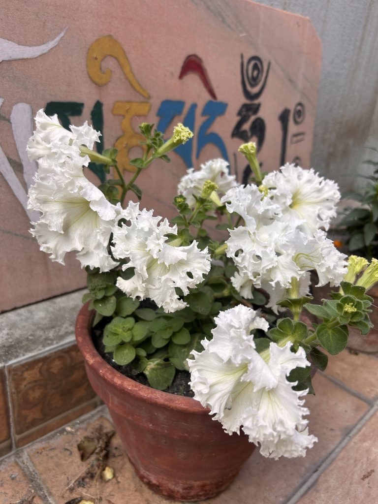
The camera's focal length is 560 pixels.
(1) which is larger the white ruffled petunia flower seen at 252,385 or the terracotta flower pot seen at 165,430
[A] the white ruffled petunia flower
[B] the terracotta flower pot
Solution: [B]
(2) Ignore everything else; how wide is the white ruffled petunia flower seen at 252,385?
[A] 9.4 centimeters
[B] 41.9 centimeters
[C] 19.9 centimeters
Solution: [A]
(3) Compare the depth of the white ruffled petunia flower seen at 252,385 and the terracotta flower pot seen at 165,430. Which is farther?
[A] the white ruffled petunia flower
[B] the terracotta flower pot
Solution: [B]
